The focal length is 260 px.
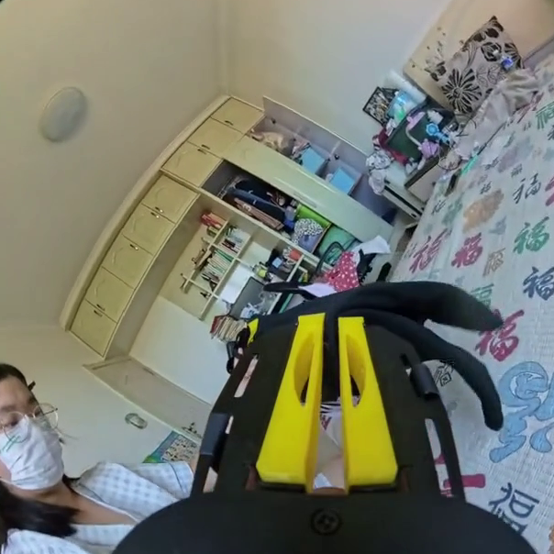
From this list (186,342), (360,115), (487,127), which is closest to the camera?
(487,127)

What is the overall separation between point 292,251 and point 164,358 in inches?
76.34

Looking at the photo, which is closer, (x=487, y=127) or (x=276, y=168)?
(x=487, y=127)

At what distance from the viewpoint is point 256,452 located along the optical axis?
58mm

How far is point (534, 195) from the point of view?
0.421 m

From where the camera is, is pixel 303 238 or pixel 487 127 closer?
pixel 487 127

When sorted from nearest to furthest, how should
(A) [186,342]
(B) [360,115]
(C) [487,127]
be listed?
(C) [487,127], (B) [360,115], (A) [186,342]

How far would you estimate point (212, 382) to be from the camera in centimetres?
286.0

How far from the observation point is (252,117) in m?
2.648

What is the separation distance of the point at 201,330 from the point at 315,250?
158.1 centimetres

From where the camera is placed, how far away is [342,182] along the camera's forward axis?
9.046 ft

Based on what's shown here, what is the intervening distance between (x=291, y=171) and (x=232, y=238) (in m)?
0.979

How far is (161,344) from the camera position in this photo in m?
2.914

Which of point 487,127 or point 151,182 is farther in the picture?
point 151,182

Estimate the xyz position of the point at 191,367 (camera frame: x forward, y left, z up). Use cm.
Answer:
(288.1, 104.8, -101.4)

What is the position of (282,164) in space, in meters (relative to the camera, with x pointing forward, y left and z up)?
(2.648, -0.018, 1.184)

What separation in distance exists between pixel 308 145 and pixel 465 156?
82.74 inches

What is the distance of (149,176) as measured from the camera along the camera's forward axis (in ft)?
8.151

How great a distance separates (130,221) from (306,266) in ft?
6.271

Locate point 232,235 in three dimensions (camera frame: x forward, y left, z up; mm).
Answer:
(2997, 516, 484)

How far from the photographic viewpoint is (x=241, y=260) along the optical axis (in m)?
3.024

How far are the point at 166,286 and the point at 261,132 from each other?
79.86 inches

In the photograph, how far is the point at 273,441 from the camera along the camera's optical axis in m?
0.060
